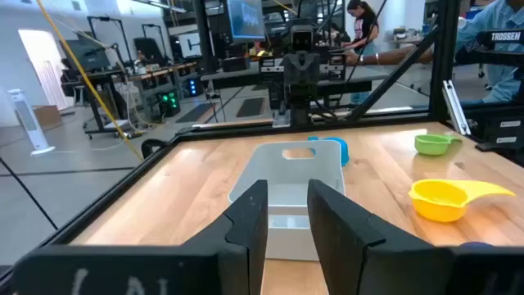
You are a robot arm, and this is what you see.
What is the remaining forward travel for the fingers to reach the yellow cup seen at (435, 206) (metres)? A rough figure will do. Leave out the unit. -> 0.19
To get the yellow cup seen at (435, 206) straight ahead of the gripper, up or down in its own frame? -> down
